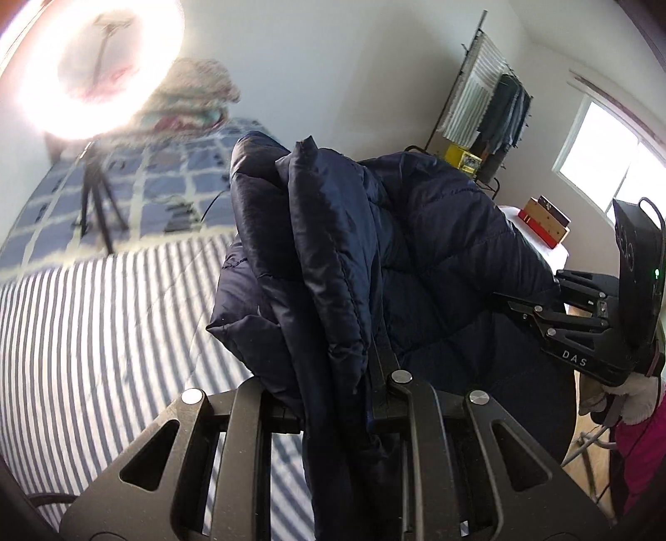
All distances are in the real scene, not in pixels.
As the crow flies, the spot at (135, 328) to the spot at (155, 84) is 30.6 in.
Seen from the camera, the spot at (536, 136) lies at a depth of 75.1 in.
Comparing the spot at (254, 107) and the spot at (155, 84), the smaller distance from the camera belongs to the spot at (155, 84).
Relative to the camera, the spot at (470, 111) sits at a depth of 58.0 in.
